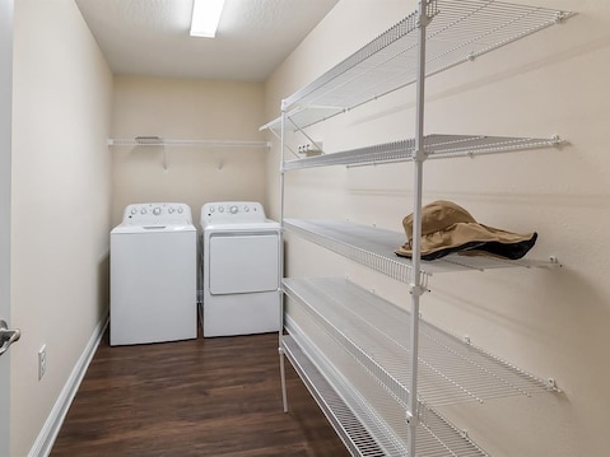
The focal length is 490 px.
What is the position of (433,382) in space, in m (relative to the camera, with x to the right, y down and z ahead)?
(0.37, 0.44, 1.40)

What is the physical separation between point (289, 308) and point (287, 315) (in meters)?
0.08

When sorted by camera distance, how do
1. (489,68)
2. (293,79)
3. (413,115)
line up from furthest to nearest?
(293,79), (413,115), (489,68)

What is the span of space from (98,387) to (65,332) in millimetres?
485

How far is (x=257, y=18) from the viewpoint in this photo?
312 centimetres

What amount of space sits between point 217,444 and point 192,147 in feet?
10.5

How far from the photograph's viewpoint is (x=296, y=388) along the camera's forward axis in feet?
9.75

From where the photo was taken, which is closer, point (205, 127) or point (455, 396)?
point (455, 396)

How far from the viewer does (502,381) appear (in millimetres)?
1291

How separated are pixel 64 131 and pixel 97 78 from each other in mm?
1295

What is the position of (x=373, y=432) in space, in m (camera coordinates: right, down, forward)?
(0.22, 0.64, 1.54)

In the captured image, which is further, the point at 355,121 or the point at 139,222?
the point at 139,222

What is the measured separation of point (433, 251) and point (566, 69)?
21.5 inches

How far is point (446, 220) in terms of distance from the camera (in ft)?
4.34

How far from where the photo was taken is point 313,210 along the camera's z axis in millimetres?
3342

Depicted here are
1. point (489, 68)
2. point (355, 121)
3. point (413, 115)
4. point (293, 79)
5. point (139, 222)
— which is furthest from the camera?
point (139, 222)

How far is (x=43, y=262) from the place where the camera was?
7.49 ft

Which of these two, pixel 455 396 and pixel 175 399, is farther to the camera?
pixel 175 399

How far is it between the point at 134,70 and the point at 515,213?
161 inches

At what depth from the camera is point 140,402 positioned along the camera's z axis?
285 cm

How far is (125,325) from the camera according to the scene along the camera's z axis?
3884mm

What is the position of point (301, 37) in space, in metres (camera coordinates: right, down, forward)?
(-0.02, -1.34, 3.50)

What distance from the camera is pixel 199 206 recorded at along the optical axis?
497 centimetres
